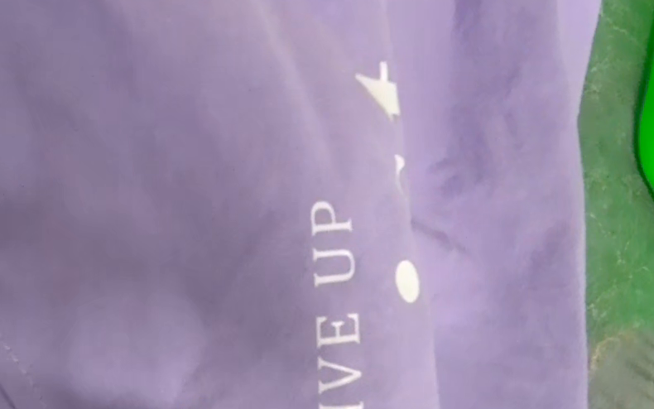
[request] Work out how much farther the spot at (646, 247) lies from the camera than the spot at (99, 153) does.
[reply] About 0.323 m.
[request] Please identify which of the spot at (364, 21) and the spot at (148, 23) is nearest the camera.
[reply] The spot at (148, 23).
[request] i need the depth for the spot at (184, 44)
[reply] About 0.138 m.
